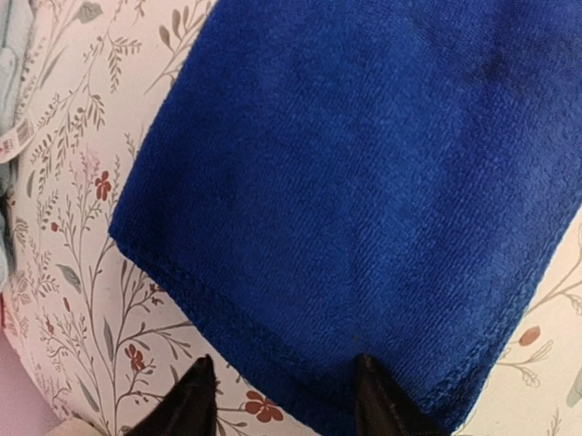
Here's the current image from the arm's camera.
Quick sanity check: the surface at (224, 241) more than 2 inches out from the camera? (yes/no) yes
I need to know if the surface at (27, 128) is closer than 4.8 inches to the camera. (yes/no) no
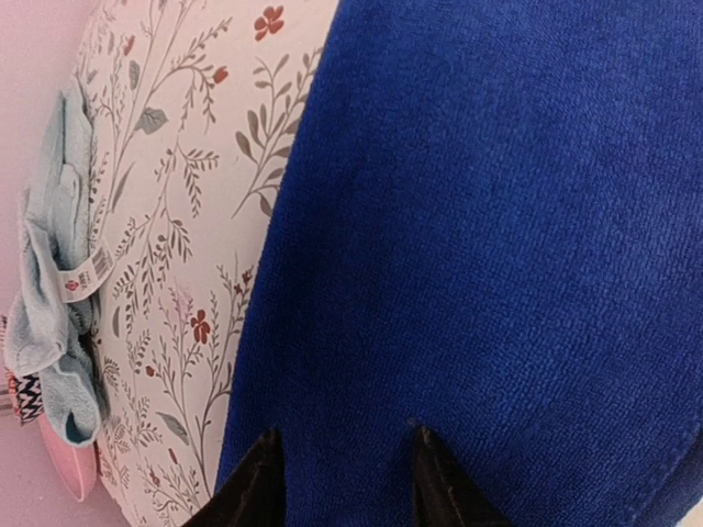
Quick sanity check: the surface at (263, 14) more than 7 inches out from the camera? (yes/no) no
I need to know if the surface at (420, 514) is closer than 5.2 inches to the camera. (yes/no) yes
